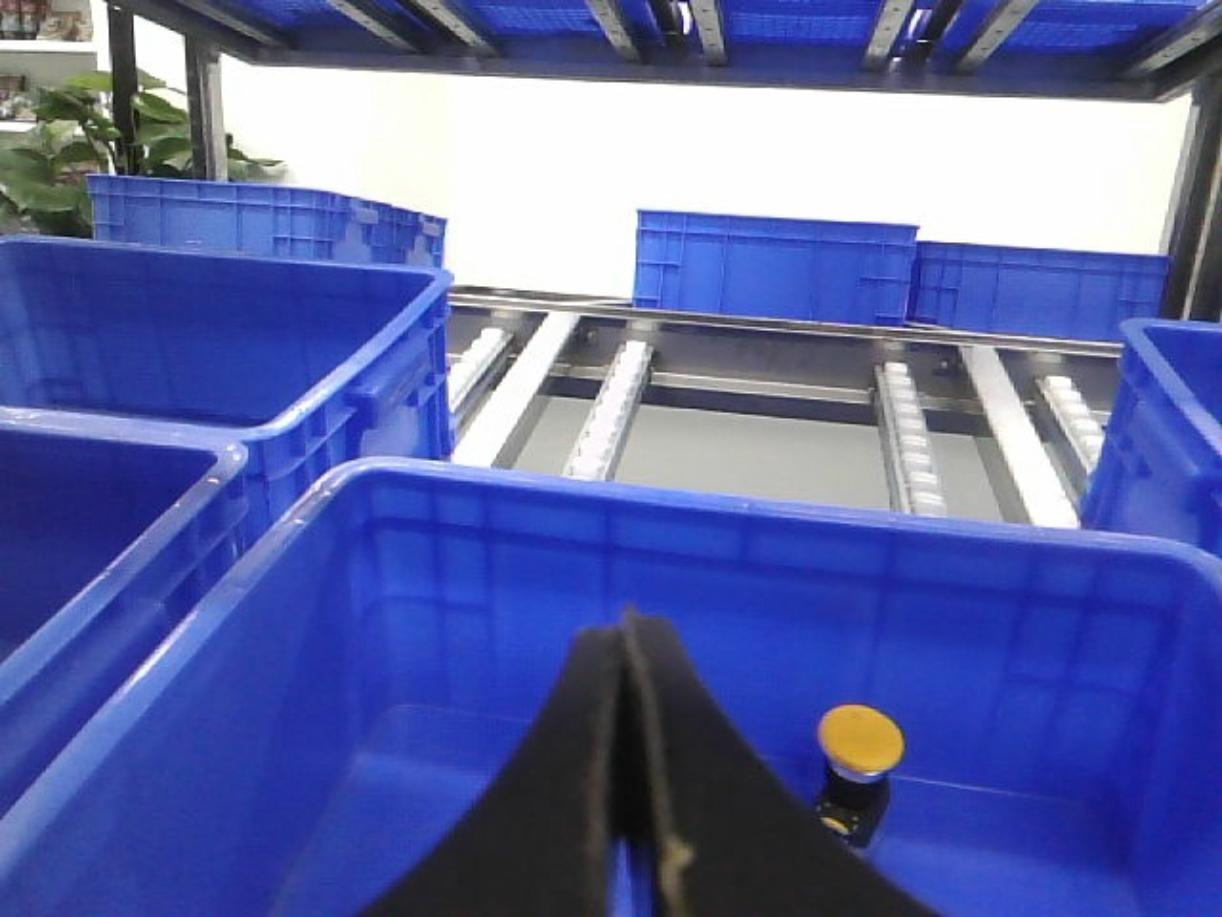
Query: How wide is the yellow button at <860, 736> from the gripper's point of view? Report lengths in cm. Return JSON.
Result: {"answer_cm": 3.8}
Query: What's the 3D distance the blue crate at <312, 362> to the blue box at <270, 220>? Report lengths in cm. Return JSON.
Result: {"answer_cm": 80.8}
